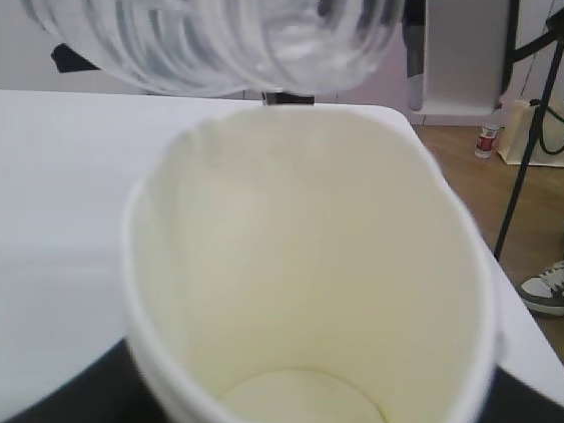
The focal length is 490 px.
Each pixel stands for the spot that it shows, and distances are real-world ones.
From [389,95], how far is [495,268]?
5.703 ft

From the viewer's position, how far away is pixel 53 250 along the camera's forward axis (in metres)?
0.29

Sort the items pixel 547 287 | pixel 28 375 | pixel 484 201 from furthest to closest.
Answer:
pixel 484 201 → pixel 547 287 → pixel 28 375

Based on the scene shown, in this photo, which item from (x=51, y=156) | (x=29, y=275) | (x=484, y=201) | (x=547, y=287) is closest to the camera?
(x=29, y=275)

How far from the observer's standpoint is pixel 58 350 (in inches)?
9.24

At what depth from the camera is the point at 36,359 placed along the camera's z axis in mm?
230

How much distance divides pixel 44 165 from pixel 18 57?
61.2 cm

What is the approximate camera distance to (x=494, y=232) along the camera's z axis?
4.761ft

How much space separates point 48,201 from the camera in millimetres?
333

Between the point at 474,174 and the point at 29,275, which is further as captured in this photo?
the point at 474,174

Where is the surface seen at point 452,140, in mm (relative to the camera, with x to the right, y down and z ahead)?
(676, -281, 1958)

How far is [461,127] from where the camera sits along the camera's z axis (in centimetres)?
207.5

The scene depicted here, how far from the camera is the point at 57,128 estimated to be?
426 mm

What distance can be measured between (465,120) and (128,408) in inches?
86.99

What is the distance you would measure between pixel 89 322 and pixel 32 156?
0.19 m

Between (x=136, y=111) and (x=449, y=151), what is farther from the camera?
(x=449, y=151)

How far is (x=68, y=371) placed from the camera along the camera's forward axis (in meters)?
0.23

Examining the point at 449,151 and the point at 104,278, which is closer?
the point at 104,278

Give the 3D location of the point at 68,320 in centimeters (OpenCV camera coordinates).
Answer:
(-10.7, 5.4, 25.0)

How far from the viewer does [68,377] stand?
223 millimetres

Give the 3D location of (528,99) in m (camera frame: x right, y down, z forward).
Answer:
(0.946, -0.429, 1.899)

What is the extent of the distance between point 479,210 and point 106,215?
1422 mm

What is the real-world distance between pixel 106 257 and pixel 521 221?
1.47 m
